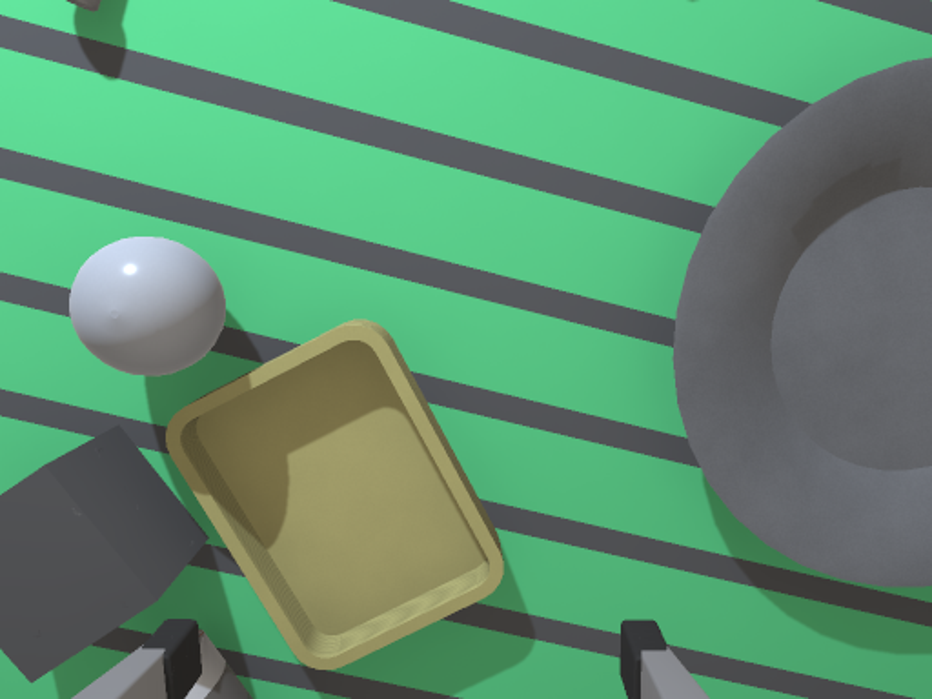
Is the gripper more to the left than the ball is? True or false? False.
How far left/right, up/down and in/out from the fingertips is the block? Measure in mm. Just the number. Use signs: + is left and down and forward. [90, -19, 11]
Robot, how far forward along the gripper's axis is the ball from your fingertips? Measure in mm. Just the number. 12
